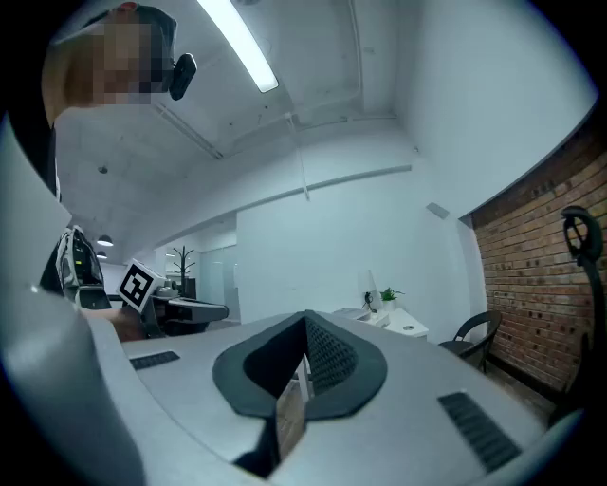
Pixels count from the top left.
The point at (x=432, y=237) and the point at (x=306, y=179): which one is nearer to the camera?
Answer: point at (x=432, y=237)
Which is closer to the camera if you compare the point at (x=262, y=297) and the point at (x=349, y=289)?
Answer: point at (x=349, y=289)
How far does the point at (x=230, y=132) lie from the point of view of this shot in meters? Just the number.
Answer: 1.87
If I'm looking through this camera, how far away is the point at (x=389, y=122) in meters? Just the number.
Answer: 1.45
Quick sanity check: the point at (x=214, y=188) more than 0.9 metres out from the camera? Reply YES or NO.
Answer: YES
